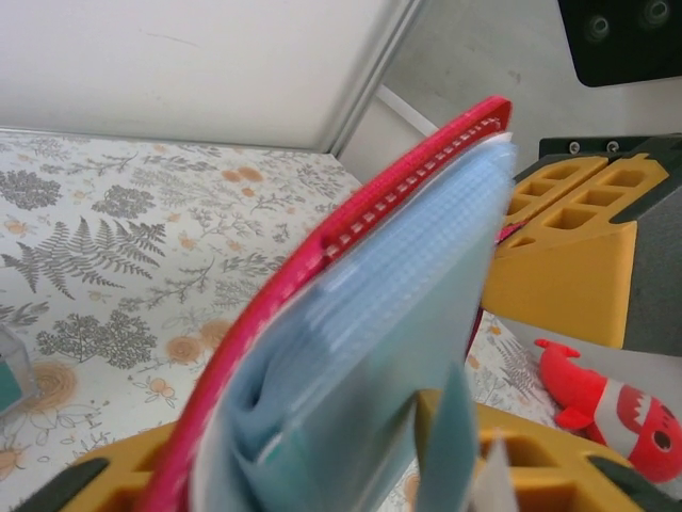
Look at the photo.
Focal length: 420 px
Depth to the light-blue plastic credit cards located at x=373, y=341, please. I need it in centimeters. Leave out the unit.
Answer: 7.1
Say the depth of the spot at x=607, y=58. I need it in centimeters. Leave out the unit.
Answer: 14.2
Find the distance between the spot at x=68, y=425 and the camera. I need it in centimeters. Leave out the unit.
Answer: 28.6
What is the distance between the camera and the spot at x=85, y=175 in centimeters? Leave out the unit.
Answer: 47.7
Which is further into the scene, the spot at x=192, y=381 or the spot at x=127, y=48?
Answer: spot at x=127, y=48
